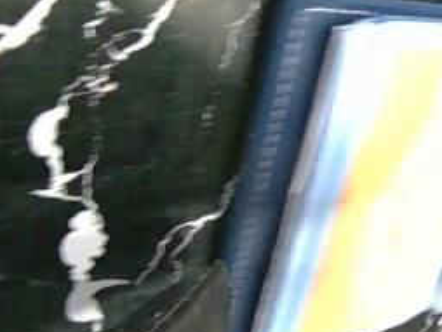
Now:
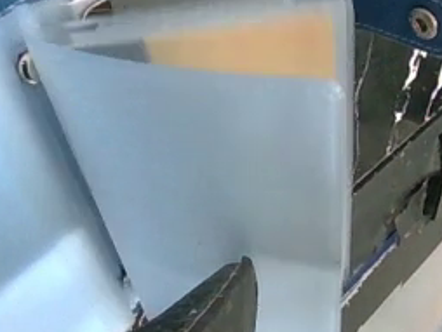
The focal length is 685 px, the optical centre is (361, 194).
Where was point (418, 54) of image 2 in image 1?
out of view
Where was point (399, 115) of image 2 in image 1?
out of view
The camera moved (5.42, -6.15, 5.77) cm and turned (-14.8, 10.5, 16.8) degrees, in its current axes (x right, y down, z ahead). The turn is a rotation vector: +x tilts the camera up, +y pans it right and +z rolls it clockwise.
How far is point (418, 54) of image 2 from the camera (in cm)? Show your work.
In image 1: out of view, so can't triangulate
Depth: about 30.2 cm
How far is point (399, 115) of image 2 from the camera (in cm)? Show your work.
In image 1: out of view, so can't triangulate
Depth: about 31.5 cm
